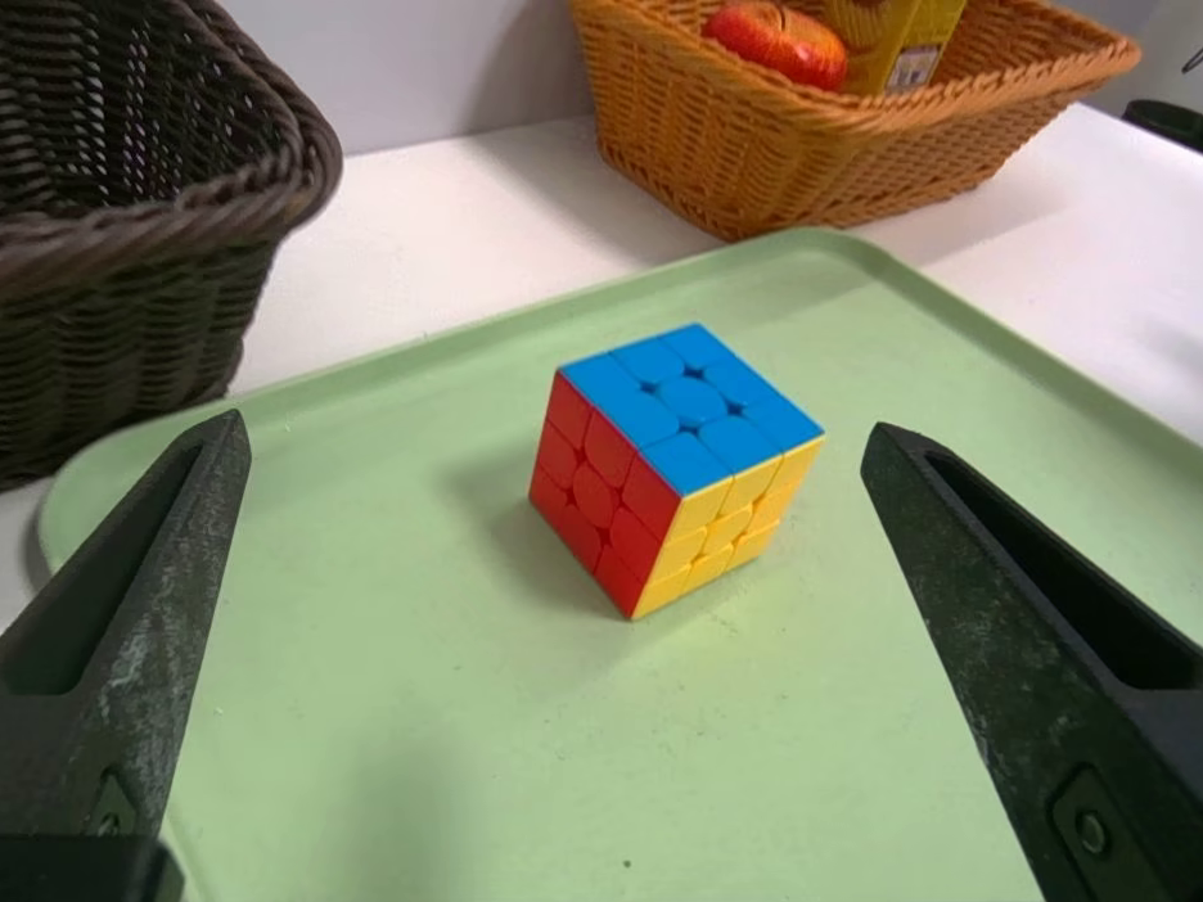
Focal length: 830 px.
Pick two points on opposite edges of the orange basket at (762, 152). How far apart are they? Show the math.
True size: about 25.1 cm
Endpoints: (598, 120), (1050, 120)
Apparent size = 1050 - 598 = 452 px
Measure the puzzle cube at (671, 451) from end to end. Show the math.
True size: about 7.5 cm
Endpoints: (563, 540), (762, 378)
Apparent size = sqrt((762 - 563)^2 + (540 - 378)^2) = 257 px
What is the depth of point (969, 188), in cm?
49.7
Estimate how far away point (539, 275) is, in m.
0.37
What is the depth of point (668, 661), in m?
0.23
